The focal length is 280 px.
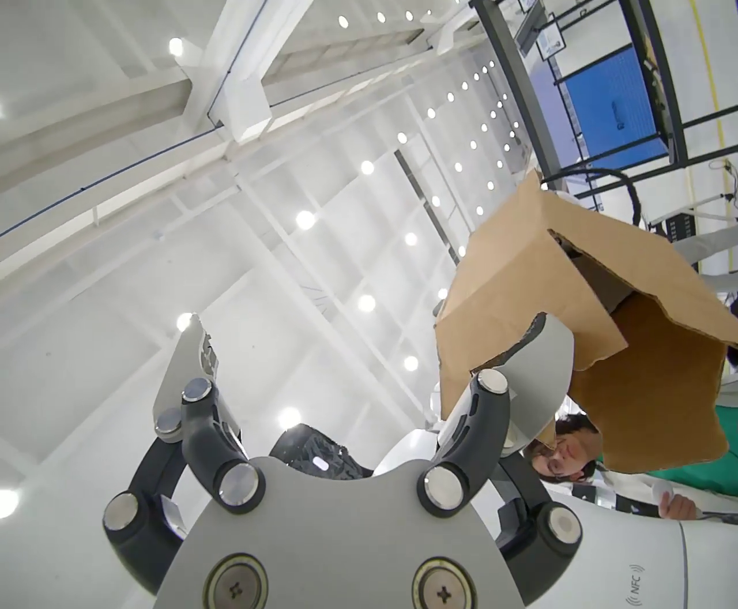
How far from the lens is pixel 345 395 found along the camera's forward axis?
487.2cm

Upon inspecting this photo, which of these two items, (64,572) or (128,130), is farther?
(128,130)

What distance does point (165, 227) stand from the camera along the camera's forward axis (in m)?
4.14

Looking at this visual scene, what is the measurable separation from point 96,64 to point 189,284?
3430 millimetres

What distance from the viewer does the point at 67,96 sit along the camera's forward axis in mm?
3518

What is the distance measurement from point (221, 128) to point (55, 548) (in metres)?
6.19

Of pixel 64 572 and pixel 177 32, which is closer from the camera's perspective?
pixel 64 572

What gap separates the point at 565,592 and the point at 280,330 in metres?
4.52

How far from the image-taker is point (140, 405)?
12.903ft

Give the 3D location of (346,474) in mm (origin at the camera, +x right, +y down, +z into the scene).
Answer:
(6, 351, 567)

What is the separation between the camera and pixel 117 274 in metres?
3.89

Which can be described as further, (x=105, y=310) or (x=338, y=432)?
(x=338, y=432)

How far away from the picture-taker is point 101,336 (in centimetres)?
376.6

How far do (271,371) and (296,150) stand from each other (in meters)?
3.91

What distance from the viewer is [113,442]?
12.379 feet

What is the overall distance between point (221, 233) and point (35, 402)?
10.304ft

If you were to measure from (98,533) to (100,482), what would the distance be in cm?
69.2

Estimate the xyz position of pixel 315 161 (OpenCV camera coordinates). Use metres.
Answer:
(-0.552, -2.651, 5.156)

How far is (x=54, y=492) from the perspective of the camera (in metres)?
3.37

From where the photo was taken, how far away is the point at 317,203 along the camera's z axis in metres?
5.04

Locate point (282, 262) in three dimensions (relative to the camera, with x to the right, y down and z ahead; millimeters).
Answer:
(-1068, -667, 4750)
